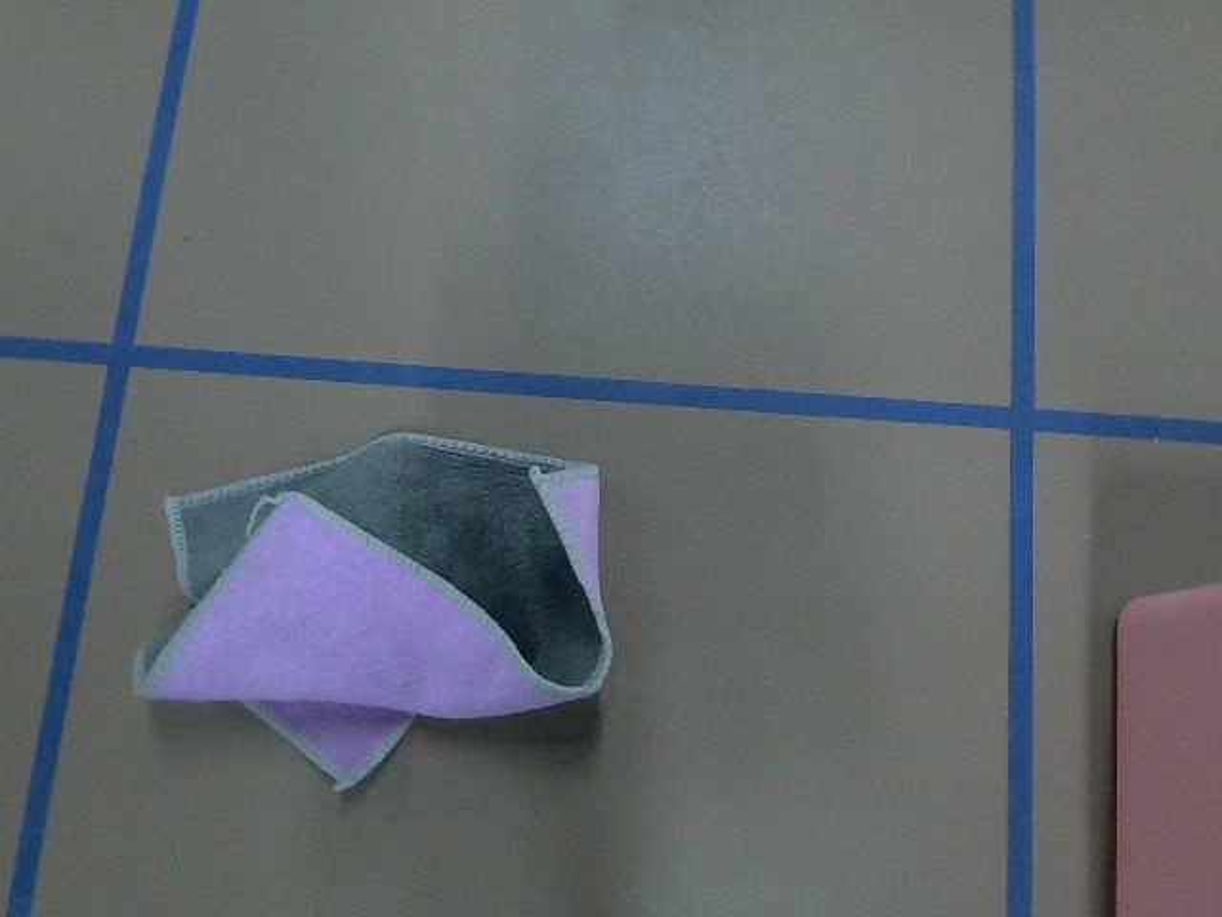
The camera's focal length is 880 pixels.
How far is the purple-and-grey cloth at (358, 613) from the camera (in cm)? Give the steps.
Real span ≈ 18.8 cm
Endpoints: (134, 678), (595, 546)
Span in pixels = √((595 − 134)² + (678 − 546)²) = 480 px
Depth = focal length × real span / span in pixels = 880 × 18.8 / 480 = 34.5 cm
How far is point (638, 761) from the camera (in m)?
0.364
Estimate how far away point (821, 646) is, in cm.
37.0
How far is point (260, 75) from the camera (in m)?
0.421
